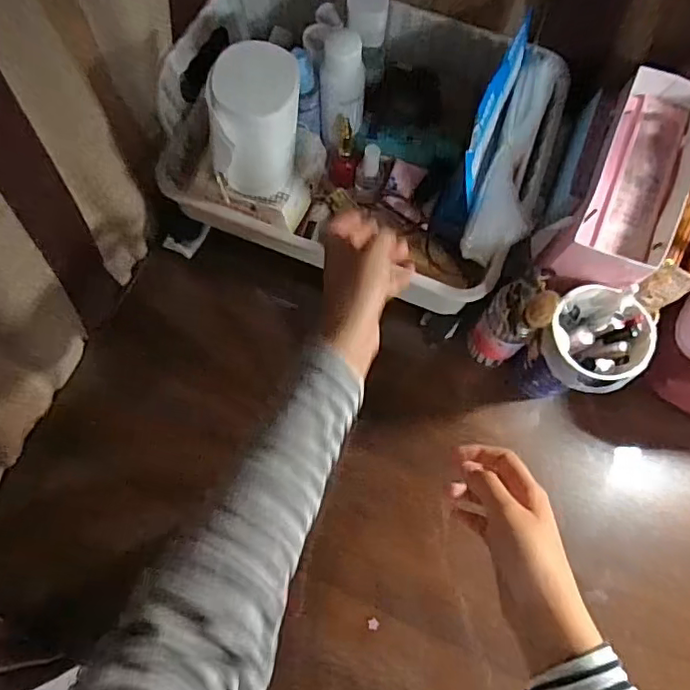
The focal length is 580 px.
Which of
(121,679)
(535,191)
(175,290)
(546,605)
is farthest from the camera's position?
(175,290)

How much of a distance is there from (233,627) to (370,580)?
575 millimetres

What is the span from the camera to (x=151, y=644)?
1.014 ft

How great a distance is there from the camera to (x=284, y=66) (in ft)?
1.553

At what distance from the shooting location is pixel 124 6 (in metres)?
0.477

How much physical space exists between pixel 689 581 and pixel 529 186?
1.471 ft

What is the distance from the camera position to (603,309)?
527 millimetres

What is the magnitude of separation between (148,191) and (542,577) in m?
0.528

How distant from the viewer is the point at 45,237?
0.441 metres

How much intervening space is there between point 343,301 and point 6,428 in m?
0.389

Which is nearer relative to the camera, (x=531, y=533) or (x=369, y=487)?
(x=531, y=533)

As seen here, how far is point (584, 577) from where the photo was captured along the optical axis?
607mm

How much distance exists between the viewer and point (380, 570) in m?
0.861

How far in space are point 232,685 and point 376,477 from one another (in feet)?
1.900

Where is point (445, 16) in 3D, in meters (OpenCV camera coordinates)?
(0.106, -0.345, 0.607)

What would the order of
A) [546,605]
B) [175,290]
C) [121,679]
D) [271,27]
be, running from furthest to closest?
1. [175,290]
2. [271,27]
3. [546,605]
4. [121,679]

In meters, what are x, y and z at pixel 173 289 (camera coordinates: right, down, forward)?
(-0.254, -0.082, 0.857)

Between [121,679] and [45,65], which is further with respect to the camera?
[45,65]

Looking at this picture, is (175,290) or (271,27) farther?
(175,290)

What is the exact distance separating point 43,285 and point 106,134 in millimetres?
154

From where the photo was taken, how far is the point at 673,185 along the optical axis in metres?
0.523

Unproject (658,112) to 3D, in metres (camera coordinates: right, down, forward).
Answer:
(0.294, -0.218, 0.542)

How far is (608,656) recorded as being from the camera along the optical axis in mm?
347
